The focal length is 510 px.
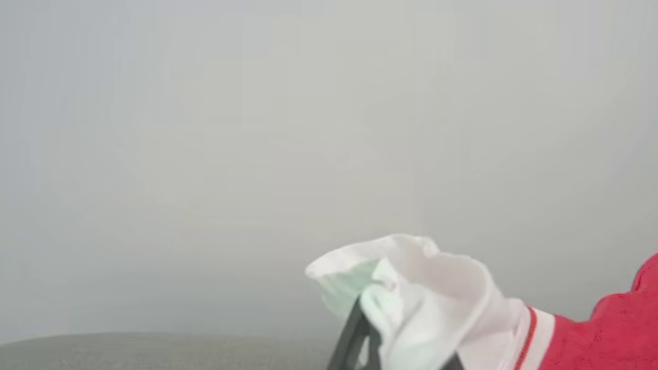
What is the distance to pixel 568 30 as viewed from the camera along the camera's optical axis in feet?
1.381

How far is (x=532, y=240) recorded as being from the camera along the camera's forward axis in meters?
0.545

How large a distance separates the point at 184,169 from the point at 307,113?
0.447 ft

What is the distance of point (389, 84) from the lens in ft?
1.506

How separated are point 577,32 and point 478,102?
0.102 metres

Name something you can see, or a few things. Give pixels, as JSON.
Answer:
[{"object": "bunched white sleeve", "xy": [425, 296]}]

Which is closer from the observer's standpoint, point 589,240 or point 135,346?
point 135,346

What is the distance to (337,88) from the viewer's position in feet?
1.527

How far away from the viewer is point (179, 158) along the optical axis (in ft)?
1.690

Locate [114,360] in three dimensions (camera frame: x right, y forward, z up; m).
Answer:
(-0.153, 0.381, -0.126)

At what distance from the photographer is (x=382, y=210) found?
0.536 m

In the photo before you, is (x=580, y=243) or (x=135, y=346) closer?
(x=135, y=346)

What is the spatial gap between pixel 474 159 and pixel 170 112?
11.30 inches

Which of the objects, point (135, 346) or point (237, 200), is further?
point (237, 200)

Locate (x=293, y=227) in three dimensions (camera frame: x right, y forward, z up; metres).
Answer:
(-0.038, 0.553, -0.045)

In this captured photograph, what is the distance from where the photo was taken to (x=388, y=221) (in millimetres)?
543

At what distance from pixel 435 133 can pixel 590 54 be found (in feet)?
0.505

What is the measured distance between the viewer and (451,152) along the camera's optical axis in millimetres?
492
